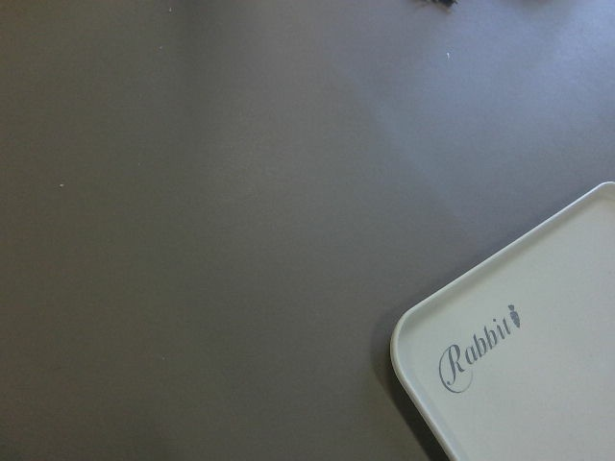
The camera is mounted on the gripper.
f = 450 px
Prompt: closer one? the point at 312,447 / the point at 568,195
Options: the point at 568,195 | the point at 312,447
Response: the point at 312,447

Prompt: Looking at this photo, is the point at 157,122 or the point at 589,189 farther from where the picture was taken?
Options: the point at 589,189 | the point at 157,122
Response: the point at 589,189

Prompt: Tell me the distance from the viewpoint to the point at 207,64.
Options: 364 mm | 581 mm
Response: 364 mm

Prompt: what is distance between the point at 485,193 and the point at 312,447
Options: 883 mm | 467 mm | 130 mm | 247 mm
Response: 247 mm

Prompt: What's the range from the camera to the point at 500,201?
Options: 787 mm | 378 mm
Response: 378 mm

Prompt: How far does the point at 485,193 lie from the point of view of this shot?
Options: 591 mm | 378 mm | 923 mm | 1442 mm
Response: 378 mm

